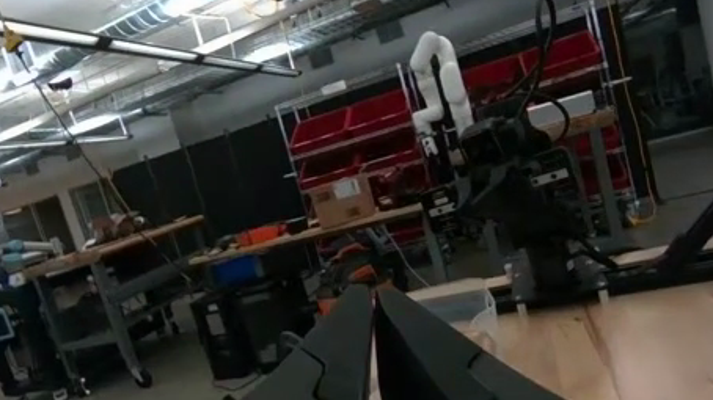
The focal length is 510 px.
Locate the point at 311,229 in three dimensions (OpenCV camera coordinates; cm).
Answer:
(-27.6, 18.4, 309.4)

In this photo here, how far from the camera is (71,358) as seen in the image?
3554 mm

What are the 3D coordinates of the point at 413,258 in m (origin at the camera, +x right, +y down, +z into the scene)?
(0.395, 0.408, 3.556)

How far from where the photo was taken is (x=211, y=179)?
464.0 cm

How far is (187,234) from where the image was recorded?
162.85 inches

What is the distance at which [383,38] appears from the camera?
201.28 inches

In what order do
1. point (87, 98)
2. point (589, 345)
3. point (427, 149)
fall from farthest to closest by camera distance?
point (87, 98)
point (427, 149)
point (589, 345)

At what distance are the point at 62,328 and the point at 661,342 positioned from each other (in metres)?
3.989

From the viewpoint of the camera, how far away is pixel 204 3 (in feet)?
14.033

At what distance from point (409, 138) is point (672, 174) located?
7.428 feet

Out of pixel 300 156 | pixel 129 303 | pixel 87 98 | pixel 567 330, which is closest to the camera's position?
pixel 567 330

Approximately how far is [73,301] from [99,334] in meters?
0.374

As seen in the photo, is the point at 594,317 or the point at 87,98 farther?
the point at 87,98

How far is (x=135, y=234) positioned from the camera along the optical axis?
384.0cm

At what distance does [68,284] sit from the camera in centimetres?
370.2

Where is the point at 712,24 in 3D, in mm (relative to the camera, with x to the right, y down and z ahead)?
(3244, -1601, 4844)

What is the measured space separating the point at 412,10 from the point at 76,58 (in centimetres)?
309.5

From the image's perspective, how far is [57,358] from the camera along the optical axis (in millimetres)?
3572

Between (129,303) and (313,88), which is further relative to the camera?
(313,88)

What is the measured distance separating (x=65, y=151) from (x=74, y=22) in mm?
1464

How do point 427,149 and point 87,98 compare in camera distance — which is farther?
point 87,98

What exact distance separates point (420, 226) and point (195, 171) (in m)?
2.269

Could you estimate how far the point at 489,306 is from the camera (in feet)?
2.335
